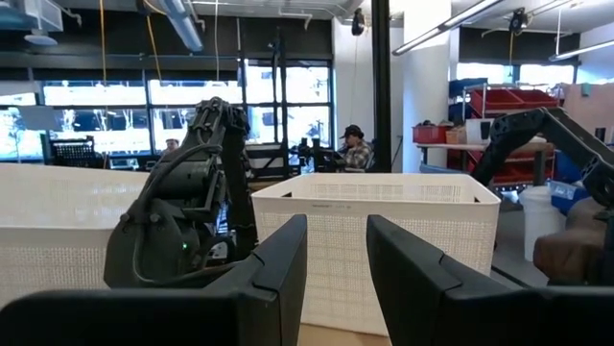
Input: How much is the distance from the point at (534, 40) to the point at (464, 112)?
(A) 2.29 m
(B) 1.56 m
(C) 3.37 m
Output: (A)
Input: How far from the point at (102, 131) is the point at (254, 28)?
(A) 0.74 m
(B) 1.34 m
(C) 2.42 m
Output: (C)
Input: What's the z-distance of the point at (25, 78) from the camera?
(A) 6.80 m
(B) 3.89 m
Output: (B)
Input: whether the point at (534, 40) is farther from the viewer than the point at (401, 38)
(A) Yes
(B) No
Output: (A)
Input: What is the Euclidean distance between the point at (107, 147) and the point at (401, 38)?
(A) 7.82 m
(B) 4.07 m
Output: (B)
